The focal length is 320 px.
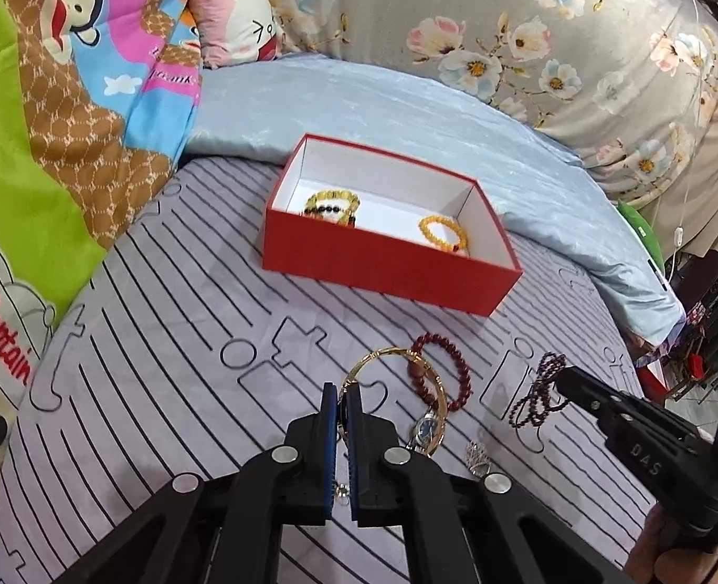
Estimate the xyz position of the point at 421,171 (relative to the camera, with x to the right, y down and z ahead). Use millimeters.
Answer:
(81, -154, 391)

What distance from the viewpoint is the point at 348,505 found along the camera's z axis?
169 millimetres

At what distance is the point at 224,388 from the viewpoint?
196 millimetres

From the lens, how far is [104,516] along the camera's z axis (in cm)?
11.1

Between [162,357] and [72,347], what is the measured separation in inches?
3.27

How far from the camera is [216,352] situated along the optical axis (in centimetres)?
21.2

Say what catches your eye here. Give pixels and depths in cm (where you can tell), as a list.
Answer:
- watch (428,429): 21.2 cm
- red bead bracelet (440,376)
- gold bangle (396,361)

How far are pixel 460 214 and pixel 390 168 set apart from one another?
117 mm

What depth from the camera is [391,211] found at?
39.8 cm

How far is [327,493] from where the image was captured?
63 millimetres

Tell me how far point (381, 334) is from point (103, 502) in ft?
0.800

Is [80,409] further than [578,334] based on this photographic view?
No

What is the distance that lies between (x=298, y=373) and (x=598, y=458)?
0.308m

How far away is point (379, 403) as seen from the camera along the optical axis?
8.74 inches

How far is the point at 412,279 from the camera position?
0.920 ft

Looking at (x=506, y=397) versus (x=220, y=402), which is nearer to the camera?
(x=220, y=402)

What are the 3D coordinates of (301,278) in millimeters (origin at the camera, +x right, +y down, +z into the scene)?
(-51, -13, 284)

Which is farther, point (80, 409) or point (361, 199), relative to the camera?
point (361, 199)
